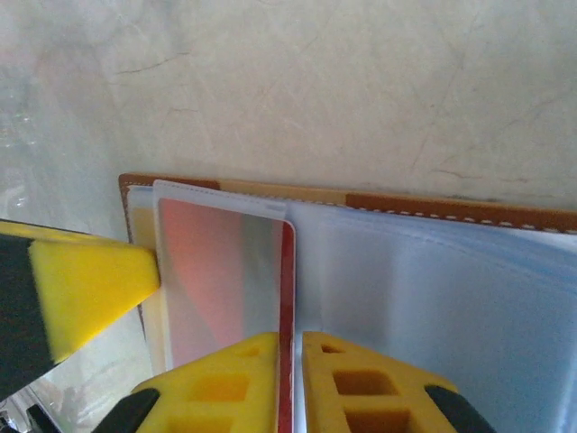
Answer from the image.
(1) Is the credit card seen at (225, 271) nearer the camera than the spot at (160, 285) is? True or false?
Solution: true
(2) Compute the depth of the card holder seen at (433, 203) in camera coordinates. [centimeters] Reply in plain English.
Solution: Along the camera's viewing axis, the card holder seen at (433, 203) is 7.2 cm out.
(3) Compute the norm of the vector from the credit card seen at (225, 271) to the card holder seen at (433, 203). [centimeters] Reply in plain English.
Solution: In the real scene, the credit card seen at (225, 271) and the card holder seen at (433, 203) are separated by 6.9 cm, point to point.
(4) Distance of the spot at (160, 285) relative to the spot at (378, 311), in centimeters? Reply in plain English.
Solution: distance from the spot at (378, 311) to the spot at (160, 285) is roughly 9.0 cm
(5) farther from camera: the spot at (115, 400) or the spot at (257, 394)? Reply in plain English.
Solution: As for the spot at (115, 400) and the spot at (257, 394), the farther away is the spot at (115, 400).
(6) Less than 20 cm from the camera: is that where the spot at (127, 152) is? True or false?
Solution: true
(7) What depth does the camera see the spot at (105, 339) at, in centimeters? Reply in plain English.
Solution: The range from the camera to the spot at (105, 339) is 21.0 cm.
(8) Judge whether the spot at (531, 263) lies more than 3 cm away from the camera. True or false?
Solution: true
